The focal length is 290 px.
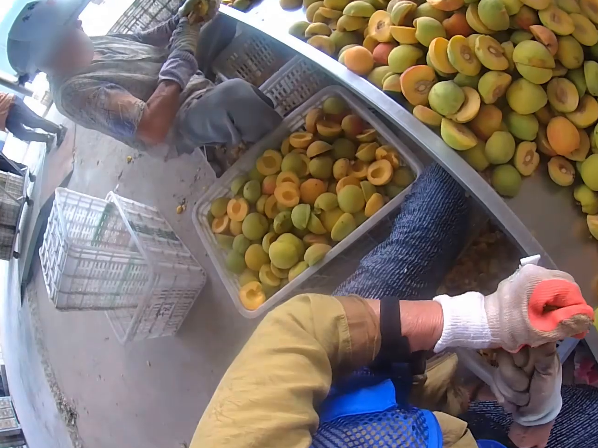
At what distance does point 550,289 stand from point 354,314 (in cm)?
20.0

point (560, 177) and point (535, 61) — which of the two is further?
point (560, 177)

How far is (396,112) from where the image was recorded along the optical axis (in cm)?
39.1

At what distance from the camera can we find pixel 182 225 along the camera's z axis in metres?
1.123

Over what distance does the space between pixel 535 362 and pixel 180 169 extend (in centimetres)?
133.3

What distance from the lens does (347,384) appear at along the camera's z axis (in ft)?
0.913

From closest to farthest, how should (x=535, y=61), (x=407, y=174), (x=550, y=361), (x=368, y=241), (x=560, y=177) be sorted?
(x=550, y=361), (x=535, y=61), (x=560, y=177), (x=407, y=174), (x=368, y=241)

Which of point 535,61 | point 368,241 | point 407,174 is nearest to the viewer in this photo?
point 535,61

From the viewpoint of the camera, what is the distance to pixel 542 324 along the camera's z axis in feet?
0.571

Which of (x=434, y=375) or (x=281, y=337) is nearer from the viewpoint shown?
(x=281, y=337)

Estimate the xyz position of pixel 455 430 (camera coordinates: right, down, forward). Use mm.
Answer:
(163, 221, 209)

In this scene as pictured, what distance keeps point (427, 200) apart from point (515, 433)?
0.368 m

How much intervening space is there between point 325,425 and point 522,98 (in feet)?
1.581

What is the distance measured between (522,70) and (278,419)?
1.594ft

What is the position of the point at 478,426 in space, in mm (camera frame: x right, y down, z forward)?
(251, 292, 269)

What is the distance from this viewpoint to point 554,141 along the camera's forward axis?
278 millimetres

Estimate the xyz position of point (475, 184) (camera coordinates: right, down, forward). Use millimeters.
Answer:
(233, -59, 326)

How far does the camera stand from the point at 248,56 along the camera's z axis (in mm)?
974

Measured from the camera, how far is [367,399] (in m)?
0.250

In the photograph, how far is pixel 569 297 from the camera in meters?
0.161

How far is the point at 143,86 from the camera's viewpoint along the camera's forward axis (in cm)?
57.5

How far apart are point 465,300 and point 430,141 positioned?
22.9cm
